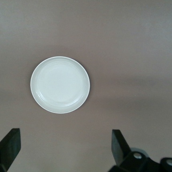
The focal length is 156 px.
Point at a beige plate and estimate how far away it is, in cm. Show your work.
Position in the image: (60, 84)
Opposite edges: (30, 85), (90, 85)
Size in the image = 90 - 30 = 60 px
Actual size: about 20.1 cm
Distance = focal length * actual size / size in the image = 156 * 20.1 / 60 = 52.3 cm
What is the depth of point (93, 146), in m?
0.60
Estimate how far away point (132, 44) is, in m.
0.52
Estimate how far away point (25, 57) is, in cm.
52.6
